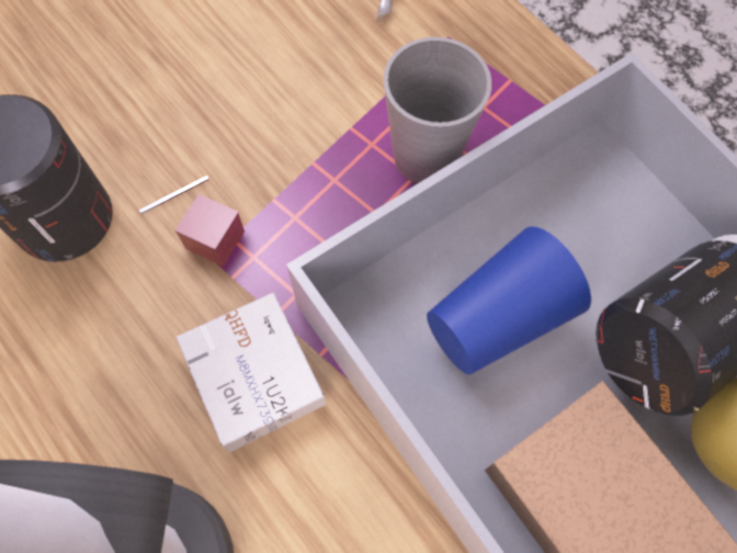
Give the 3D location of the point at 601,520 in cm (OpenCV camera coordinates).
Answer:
(14.1, 14.8, 43.0)

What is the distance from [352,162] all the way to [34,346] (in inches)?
10.65

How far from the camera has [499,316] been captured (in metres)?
0.453

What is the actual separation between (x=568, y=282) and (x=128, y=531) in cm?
29.6

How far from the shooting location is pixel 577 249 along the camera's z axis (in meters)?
0.540

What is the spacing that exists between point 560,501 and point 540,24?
16.10 inches

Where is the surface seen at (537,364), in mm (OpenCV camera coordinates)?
(121, 63, 506)

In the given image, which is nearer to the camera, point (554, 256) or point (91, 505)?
point (91, 505)

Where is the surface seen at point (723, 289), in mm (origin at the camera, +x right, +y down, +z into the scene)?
(216, 8, 430)

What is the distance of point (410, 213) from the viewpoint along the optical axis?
1.628 feet

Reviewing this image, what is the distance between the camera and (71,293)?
1.731 ft

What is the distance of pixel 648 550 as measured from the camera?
0.424m

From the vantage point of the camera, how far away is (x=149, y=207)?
21.69 inches

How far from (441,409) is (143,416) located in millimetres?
205

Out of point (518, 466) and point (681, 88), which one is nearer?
point (518, 466)

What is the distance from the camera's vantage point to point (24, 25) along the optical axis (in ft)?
2.029

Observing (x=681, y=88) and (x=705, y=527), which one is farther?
(x=681, y=88)

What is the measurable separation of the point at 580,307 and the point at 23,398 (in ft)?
1.263

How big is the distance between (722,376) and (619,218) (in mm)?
171

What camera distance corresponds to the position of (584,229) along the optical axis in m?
0.547

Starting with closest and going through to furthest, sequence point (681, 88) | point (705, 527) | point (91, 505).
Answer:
point (91, 505) → point (705, 527) → point (681, 88)

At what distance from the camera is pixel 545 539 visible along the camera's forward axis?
436 mm

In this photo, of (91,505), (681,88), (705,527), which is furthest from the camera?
(681,88)
